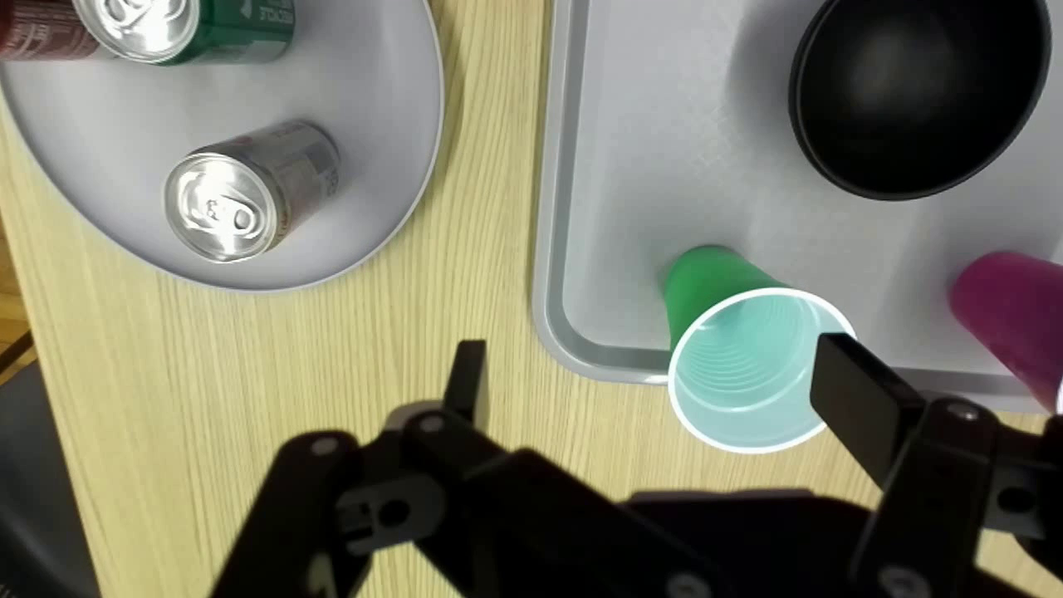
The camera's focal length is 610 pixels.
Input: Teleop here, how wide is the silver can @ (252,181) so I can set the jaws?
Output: ~5.7 centimetres
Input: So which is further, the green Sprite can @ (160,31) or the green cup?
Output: The green cup
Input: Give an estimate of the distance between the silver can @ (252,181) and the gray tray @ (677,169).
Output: ~24.2 centimetres
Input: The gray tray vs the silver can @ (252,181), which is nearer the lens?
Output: The silver can
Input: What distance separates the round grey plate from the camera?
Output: ~37.5 centimetres
